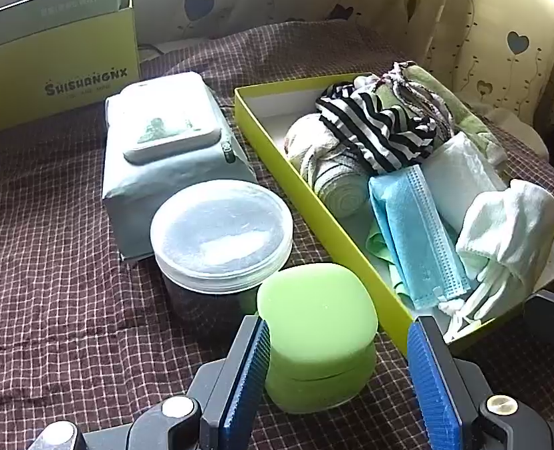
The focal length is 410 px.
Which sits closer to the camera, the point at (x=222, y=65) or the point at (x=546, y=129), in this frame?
point at (x=222, y=65)

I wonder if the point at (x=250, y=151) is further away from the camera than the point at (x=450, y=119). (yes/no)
yes

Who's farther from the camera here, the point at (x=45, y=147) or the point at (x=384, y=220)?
point at (x=45, y=147)

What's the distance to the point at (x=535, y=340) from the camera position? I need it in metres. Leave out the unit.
0.213

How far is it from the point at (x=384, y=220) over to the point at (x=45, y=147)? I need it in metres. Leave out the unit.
0.323

